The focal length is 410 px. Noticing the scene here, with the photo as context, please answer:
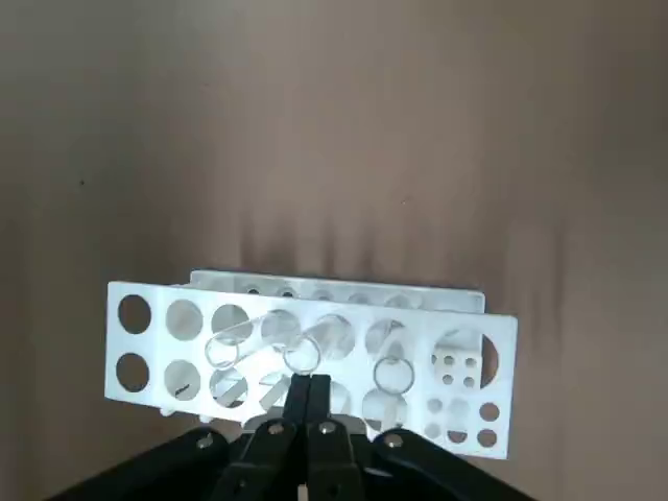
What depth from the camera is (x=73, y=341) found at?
1.140 ft

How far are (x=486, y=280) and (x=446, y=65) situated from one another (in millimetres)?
153

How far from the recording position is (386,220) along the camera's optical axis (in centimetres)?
29.2

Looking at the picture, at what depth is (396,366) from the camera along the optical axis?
198 mm

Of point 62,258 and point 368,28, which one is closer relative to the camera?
point 368,28

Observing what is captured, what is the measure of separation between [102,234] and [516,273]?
12.89 inches

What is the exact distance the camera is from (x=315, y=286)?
0.979 feet

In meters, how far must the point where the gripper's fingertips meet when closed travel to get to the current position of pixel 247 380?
0.071

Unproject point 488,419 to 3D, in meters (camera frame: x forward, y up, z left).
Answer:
(0.194, -0.080, -0.074)

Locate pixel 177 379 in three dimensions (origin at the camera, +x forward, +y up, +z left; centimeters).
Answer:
(22.9, -7.2, 8.9)

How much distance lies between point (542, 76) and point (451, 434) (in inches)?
9.23

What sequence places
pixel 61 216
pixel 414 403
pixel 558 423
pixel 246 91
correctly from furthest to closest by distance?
pixel 61 216 > pixel 246 91 > pixel 558 423 > pixel 414 403

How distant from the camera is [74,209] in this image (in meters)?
0.344

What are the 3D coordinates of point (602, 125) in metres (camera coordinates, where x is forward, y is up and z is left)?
(0.263, 0.083, -0.175)

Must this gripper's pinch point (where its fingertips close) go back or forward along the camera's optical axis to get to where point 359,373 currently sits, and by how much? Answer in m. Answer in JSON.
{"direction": "forward", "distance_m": 0.046}

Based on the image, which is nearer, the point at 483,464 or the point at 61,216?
the point at 483,464

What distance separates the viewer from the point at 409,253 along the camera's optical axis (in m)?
0.290

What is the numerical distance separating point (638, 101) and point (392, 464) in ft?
0.933

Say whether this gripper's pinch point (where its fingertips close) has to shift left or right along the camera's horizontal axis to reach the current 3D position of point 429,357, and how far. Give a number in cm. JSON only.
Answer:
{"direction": "right", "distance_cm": 5.4}

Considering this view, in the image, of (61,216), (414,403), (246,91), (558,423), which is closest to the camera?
(414,403)

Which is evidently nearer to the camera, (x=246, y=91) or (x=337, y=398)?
(x=337, y=398)

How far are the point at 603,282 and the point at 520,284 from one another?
0.052 m

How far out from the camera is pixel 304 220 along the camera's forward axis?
30.4 centimetres

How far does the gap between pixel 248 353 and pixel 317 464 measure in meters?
0.125

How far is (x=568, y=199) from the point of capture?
0.880ft

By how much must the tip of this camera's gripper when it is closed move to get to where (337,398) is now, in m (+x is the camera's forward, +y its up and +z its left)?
(0.048, -0.019, -0.010)

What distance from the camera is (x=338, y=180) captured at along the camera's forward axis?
0.977ft
